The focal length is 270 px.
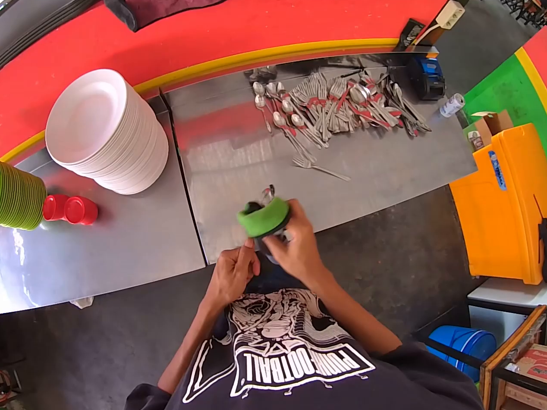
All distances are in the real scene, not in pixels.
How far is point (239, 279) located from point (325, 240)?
118.0 cm

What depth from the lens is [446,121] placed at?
790 millimetres

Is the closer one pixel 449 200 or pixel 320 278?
pixel 320 278

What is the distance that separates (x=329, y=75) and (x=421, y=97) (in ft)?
1.192

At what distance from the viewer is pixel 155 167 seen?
2.003 ft

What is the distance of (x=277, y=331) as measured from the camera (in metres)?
0.347

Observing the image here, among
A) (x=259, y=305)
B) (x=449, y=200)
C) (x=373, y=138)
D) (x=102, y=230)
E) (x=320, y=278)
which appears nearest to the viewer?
(x=320, y=278)

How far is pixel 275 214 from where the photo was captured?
372mm

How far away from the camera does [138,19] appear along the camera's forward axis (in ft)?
1.274

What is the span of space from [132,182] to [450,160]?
1.020 meters

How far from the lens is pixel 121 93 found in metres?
0.430

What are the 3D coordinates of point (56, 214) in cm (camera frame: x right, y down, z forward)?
(-57.9, 2.7, 52.9)

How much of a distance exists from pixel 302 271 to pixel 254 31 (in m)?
0.574

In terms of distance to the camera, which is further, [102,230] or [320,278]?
[102,230]

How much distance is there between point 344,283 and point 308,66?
3.859ft

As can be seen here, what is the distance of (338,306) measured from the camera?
39.1cm

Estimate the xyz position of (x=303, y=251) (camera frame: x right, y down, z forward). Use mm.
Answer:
(44, 69, 390)

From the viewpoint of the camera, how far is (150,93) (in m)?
0.622

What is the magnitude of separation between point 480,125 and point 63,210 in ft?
7.584

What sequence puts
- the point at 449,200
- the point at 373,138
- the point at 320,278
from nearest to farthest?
1. the point at 320,278
2. the point at 373,138
3. the point at 449,200

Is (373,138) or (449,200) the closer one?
(373,138)

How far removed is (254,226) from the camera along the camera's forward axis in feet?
1.241

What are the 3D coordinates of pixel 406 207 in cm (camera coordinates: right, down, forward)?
(86.7, 1.9, 157.1)
